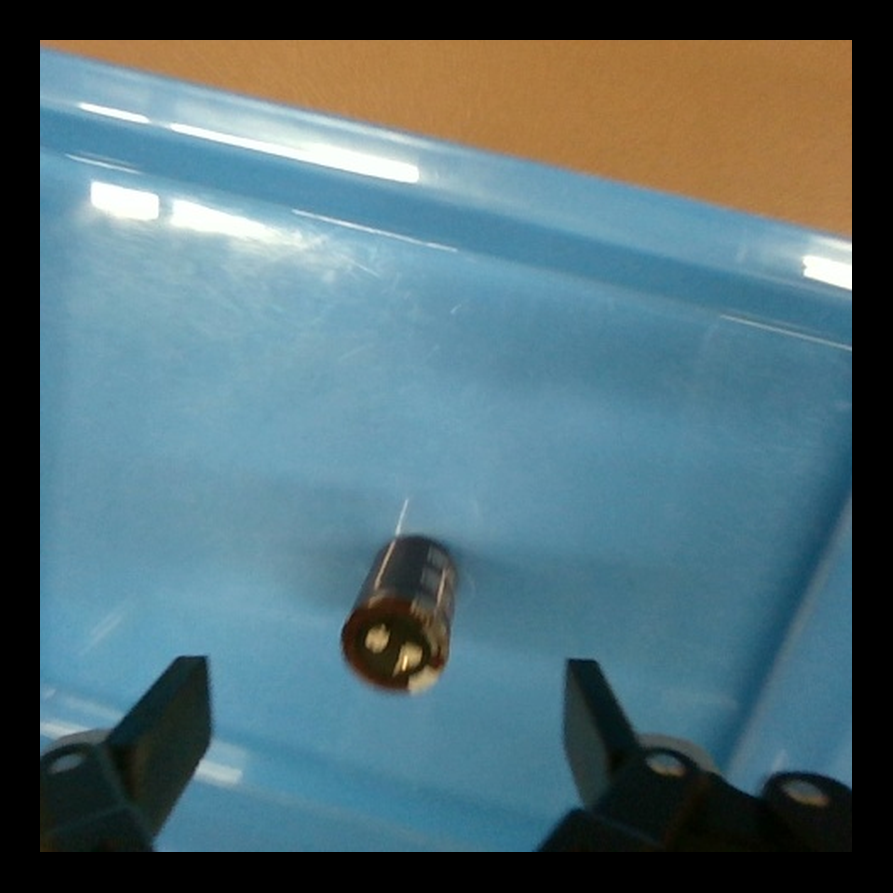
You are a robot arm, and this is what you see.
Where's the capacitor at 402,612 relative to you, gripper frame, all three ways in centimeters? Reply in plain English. 0.4cm to the right, 1.9cm up and 1.3cm forward in the gripper frame.
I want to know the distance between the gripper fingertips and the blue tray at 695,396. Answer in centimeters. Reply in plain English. 12.6cm away.
